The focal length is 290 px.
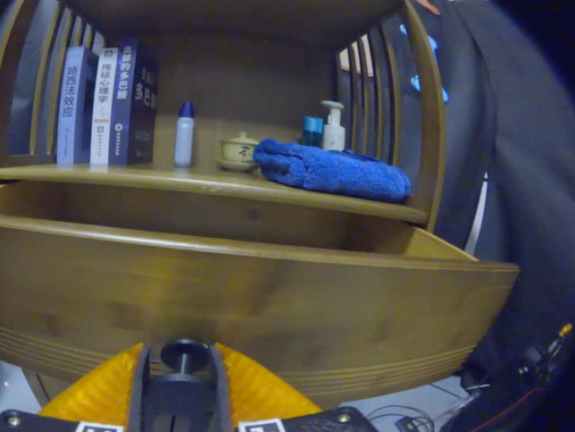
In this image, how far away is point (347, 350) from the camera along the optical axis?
164 mm

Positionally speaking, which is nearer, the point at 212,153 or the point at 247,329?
the point at 247,329

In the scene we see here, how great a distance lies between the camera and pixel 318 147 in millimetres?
550

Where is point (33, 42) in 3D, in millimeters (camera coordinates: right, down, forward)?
(-536, -528, 382)

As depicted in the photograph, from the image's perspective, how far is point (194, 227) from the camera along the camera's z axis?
421 millimetres

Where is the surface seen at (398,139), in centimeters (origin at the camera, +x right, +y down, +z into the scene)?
(17.7, -12.9, 40.7)

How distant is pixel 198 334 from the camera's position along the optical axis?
0.137m

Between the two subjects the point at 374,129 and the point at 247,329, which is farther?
the point at 374,129

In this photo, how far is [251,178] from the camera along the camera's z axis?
0.394 m

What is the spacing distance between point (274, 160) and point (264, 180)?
0.122ft

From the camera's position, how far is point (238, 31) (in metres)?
0.509

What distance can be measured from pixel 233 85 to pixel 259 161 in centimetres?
27.7

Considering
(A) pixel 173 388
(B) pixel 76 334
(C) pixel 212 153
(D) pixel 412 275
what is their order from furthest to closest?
(C) pixel 212 153, (D) pixel 412 275, (B) pixel 76 334, (A) pixel 173 388

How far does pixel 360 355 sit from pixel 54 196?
16.93 inches

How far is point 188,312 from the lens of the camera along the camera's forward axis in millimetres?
132

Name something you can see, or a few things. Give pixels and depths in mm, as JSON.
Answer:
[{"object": "small dark knob", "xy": [181, 349], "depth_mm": 129}, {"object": "countertop", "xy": [138, 175], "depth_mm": 253}, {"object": "small bottle", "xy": [184, 134], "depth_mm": 472}, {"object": "drawer", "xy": [192, 289], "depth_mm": 130}, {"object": "blue towel", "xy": [330, 171], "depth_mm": 314}]

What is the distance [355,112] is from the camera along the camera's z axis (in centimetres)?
52.3

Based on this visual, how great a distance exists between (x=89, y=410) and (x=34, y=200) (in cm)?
34.6
